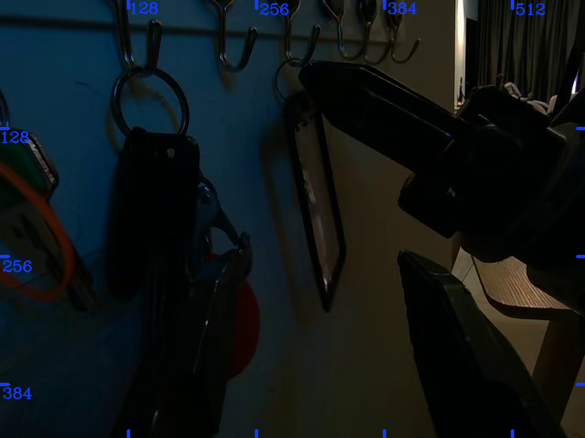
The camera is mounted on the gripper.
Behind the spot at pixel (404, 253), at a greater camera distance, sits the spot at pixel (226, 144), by 34 millimeters.
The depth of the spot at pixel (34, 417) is 93 millimeters.
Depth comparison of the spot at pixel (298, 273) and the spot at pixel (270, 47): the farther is the spot at pixel (298, 273).
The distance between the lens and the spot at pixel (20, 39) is 82 millimeters.
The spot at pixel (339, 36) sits 194 millimeters from the camera.
